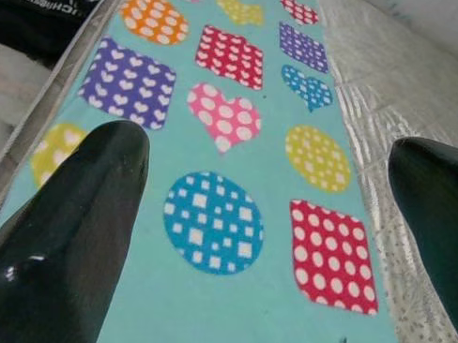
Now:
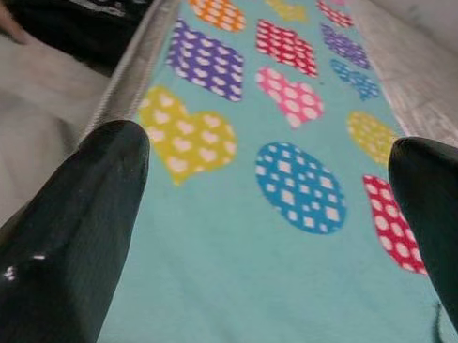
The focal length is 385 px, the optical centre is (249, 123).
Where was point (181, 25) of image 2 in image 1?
[106, 44]
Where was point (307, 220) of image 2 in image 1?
[213, 260]
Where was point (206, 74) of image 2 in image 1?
[126, 100]
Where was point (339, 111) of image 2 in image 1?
[279, 128]
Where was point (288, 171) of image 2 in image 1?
[203, 205]
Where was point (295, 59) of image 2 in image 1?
[238, 70]
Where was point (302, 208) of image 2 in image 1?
[211, 247]
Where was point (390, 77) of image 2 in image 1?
[350, 79]
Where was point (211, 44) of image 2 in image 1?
[141, 62]
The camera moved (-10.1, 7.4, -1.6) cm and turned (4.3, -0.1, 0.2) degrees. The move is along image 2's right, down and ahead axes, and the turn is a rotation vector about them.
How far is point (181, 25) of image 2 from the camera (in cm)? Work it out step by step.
In image 1: (106, 44)
Lens distortion: small
Without the rotation = (106, 44) rotated by (-4.3, 0.1, -0.2) degrees = (108, 74)
Shift in x = 108 - 181 = -73 px
Pixels from centre = 108 - 249 = -141 px
Depth = (focal length * move right - pixels from centre * move ahead) / shift = (385 * (-10.1) - (-141) * (-1.6)) / (-73) = (-3888.5 - 225.6) / (-73) = -4114.1 / (-73) = 56.4 cm
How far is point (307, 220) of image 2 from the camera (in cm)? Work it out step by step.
In image 1: (213, 260)
Lens distortion: small
Without the rotation = (213, 260) rotated by (-4.3, 0.1, -0.2) degrees = (213, 294)
Shift in x = 213 - 307 = -94 px
Pixels from centre = 213 - 249 = -36 px
Depth = (focal length * move right - pixels from centre * move ahead) / shift = (385 * (-10.1) - (-36) * (-1.6)) / (-94) = (-3888.5 - 57.6) / (-94) = -3946.1 / (-94) = 42.0 cm
